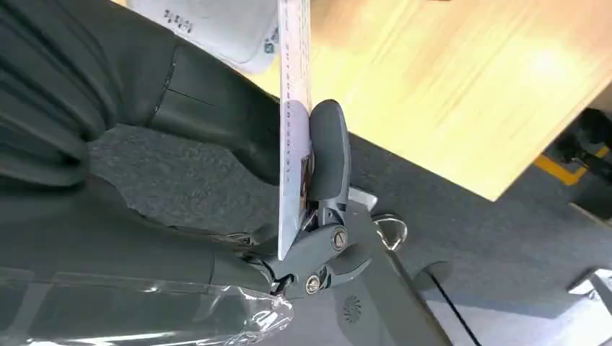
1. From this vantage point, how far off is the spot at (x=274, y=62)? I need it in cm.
31.4 cm.
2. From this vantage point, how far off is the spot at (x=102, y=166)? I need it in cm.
106.6 cm.
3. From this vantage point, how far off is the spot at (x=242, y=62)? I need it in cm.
29.7 cm.
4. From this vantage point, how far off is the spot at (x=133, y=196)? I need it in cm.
115.9 cm.
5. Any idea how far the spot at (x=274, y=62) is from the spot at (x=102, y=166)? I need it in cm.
101.2 cm.
